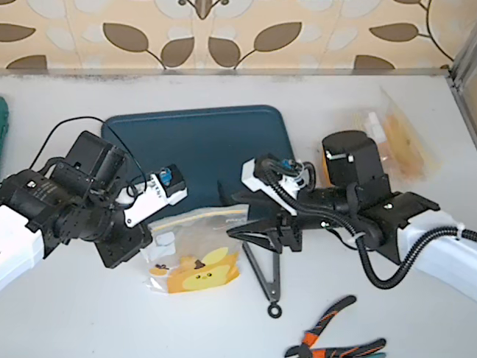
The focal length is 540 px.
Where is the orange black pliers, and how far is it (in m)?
(308, 351), 0.837 m
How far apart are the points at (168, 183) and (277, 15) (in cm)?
60.2
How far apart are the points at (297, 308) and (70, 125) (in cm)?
49.2
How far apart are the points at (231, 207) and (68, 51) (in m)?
0.618
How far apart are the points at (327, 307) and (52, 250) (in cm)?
52.6
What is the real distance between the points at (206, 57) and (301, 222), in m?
0.589
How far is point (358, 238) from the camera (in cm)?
64.0
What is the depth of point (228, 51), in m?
1.230
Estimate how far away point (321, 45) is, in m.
1.214
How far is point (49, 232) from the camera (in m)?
0.543
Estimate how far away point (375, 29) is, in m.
1.174
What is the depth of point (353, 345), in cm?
83.6
